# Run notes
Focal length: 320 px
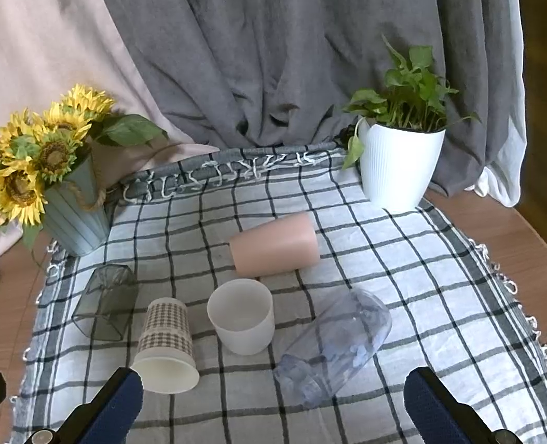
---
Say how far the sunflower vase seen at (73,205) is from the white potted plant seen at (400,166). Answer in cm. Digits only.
51.7
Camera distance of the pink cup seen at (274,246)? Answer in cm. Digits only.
40.3
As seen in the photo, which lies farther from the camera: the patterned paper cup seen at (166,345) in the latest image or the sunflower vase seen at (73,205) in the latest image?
sunflower vase
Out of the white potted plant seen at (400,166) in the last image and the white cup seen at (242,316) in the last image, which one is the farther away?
white potted plant
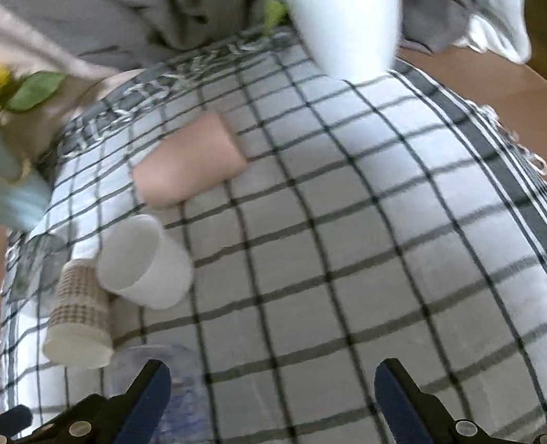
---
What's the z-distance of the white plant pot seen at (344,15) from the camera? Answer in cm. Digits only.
29.3
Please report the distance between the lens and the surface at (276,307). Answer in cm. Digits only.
24.6
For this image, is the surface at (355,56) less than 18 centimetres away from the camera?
no
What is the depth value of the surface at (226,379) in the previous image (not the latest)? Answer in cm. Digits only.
32.1
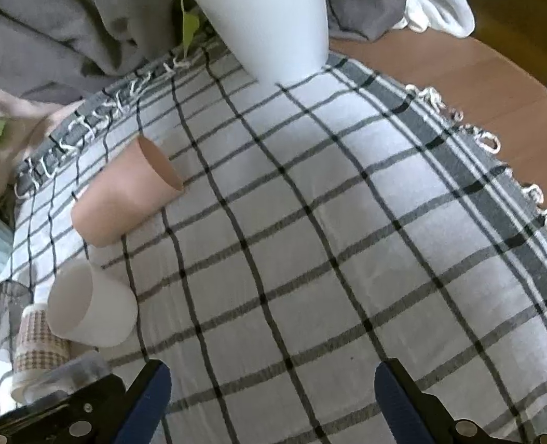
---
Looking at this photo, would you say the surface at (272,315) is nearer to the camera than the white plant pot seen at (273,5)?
yes
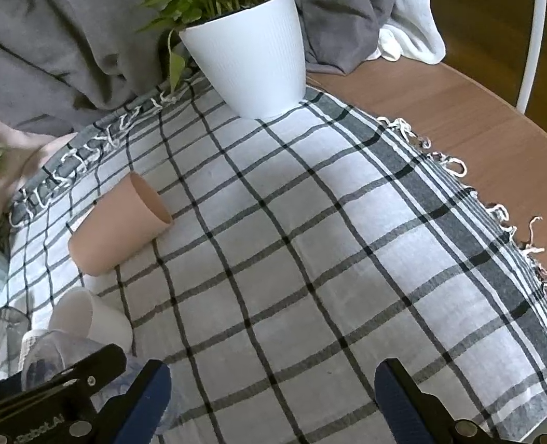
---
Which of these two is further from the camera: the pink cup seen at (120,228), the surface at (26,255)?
surface at (26,255)
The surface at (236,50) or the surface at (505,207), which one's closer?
surface at (505,207)
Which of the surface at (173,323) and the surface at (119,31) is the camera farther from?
surface at (119,31)
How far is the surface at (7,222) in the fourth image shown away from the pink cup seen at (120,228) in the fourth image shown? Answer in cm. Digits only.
40.0
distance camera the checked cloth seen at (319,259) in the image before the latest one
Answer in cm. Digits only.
24.1
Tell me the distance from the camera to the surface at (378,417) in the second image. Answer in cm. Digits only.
17.9
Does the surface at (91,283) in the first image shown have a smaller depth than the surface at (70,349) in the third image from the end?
no
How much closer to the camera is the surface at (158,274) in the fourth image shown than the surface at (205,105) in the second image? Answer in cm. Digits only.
12.4
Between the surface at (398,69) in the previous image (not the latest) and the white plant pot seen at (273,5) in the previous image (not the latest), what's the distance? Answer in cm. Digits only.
16.8
